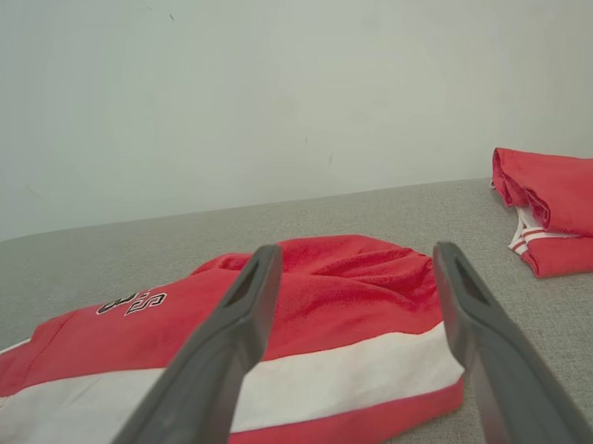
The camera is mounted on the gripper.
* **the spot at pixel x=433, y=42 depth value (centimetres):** 53.6
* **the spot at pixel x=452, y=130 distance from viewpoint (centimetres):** 58.2
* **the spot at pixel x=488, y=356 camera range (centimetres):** 6.6
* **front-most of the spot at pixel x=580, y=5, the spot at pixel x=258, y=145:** spot at pixel x=580, y=5
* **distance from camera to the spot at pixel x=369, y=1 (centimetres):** 53.8
